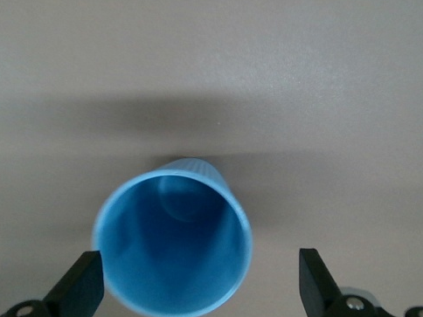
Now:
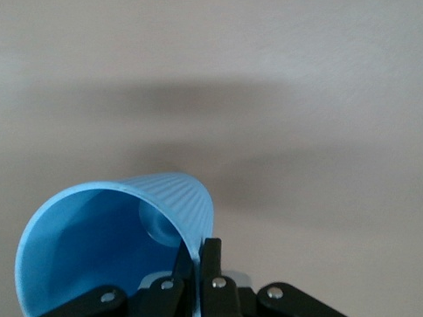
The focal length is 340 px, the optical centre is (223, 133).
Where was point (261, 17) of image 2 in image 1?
[187, 18]
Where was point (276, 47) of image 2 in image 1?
[204, 51]
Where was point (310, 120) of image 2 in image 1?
[241, 129]
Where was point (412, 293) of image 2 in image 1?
hidden
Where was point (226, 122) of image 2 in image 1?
[151, 131]
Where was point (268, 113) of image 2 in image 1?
[196, 121]
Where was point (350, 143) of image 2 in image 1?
[283, 154]
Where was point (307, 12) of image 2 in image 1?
[235, 14]
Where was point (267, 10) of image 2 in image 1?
[194, 11]
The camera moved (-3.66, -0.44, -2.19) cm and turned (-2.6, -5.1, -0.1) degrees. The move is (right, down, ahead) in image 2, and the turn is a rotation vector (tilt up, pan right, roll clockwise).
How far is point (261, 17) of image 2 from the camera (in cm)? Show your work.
Same point in image 1: (187, 18)
Lens distortion: small
Corrected for the turn = (187, 18) rotated by (2.6, 5.1, 0.1) degrees = (217, 1)
Parallax in x = 217 − 261 = -44 px
Pixels from centre = 217 − 223 = -6 px
Depth = (focal length × move right − pixels from centre × move ahead) / parallax = (340 × (-3.66) − (-6) × (-2.19)) / (-44) = (-1244.4 − 13.14) / (-44) = -1257.54 / (-44) = 28.6 cm
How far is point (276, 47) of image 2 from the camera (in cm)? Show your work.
Same point in image 1: (204, 51)
Lens distortion: small
Corrected for the turn = (204, 51) rotated by (2.6, 5.1, 0.1) degrees = (234, 35)
Parallax in x = 234 − 276 = -42 px
Pixels from centre = 234 − 223 = 11 px
Depth = (focal length × move right − pixels from centre × move ahead) / parallax = (340 × (-3.66) − 11 × (-2.19)) / (-42) = (-1244.4 − (-24.09)) / (-42) = -1220.31 / (-42) = 29.1 cm
